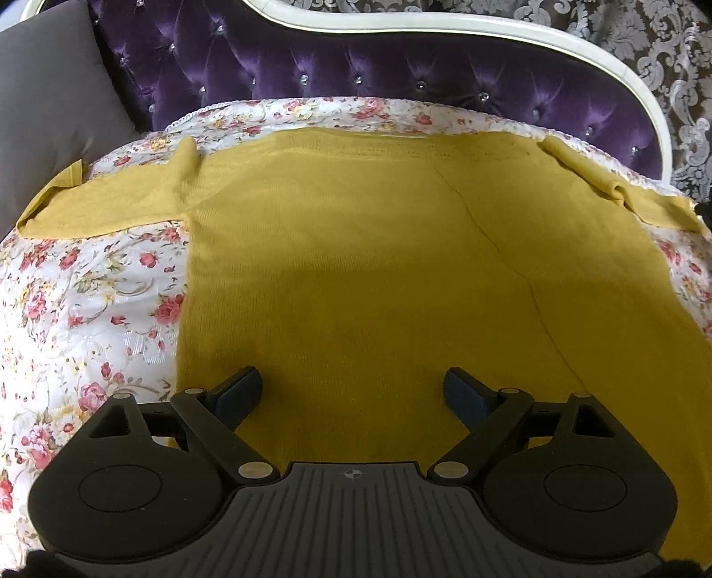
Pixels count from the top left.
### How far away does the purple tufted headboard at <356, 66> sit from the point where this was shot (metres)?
Roughly 0.438 metres.

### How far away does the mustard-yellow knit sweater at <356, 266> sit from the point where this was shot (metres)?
Roughly 0.194 metres.

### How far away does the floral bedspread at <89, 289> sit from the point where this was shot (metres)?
Roughly 0.167 metres.

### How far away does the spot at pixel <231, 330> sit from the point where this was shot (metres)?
Roughly 0.160 metres.

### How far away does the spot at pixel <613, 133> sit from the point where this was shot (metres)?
Roughly 0.362 metres.

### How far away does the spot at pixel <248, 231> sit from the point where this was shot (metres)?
Roughly 0.217 metres.

